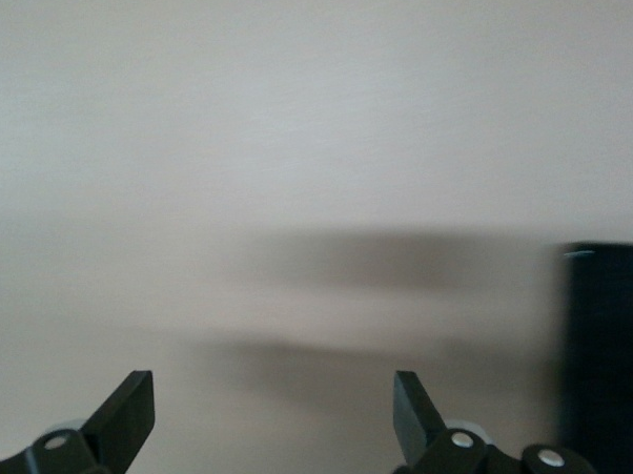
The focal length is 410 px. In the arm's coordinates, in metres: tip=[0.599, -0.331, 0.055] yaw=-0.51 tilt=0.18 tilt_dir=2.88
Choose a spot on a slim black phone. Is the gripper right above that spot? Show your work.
Slim black phone: at (596, 385)
Going straight down, the gripper lands at: (301, 323)
Offset right in the image ≈ 0.147 m
Offset up in the image ≈ -0.023 m
Image right, in the arm's axes = (cos(yaw), sin(yaw)) = (cos(-0.51), sin(-0.51)) = (0.873, -0.488)
Image up, in the arm's axes = (-sin(yaw), cos(yaw)) = (0.488, 0.873)
Move = offset right × image right + offset up × image up = 0.147 × (0.873, -0.488) + (-0.023) × (0.488, 0.873) = (0.117, -0.092) m
Target = tip + move = (0.599, -0.331) + (0.117, -0.092) = (0.716, -0.423) m
Distance to move = √(0.117² + (-0.092)²) = 0.149 m
Lined up (within 0.02 m)? 0.149 ≥ 0.02, so no
